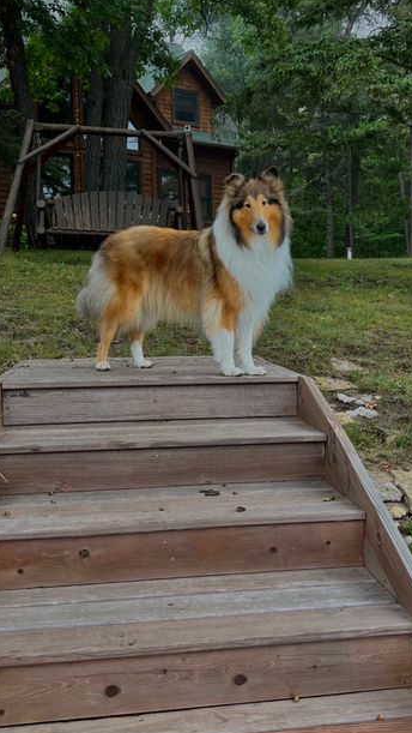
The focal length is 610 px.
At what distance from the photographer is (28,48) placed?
10.7 m

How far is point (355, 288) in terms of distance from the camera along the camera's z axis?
817cm

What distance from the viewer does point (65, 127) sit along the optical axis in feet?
25.6

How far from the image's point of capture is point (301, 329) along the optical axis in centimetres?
543

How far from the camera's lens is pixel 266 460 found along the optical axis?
263 centimetres

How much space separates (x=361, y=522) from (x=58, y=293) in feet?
15.1

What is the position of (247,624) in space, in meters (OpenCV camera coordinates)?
(0.13, 0.80, 1.92)

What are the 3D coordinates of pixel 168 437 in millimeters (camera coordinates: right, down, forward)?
(-159, 298, 2600)

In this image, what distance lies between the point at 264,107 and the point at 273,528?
8829 mm

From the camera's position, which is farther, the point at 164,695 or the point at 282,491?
the point at 282,491

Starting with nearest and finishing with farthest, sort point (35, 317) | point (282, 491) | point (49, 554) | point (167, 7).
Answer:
point (49, 554), point (282, 491), point (35, 317), point (167, 7)

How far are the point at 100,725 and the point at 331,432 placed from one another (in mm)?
1387

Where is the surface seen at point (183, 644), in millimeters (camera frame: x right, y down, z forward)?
(-64, 816, 1826)

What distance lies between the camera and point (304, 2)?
366 inches

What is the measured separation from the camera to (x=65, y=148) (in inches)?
583

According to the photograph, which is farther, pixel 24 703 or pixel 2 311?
pixel 2 311

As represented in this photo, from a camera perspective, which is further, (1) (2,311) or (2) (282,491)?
(1) (2,311)

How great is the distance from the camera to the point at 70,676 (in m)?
1.80

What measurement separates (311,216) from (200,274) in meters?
21.8

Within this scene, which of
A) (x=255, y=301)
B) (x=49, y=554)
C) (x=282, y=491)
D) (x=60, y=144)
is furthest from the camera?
(x=60, y=144)

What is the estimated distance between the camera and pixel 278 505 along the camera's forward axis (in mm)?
2357

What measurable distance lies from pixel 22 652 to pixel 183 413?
1.34 metres

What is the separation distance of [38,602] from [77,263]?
22.0ft
